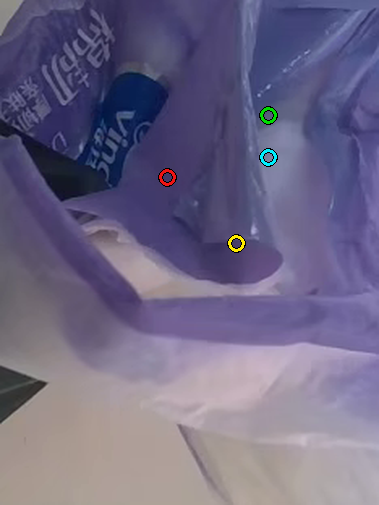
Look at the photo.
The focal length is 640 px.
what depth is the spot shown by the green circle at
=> around 3.5 inches
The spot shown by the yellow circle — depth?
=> around 2.8 inches
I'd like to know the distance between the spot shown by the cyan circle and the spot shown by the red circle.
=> around 0.6 inches
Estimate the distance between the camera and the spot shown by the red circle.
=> around 3.4 inches
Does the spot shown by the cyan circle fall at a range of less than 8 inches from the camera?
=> yes
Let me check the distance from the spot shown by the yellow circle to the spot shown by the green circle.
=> around 1.0 inches
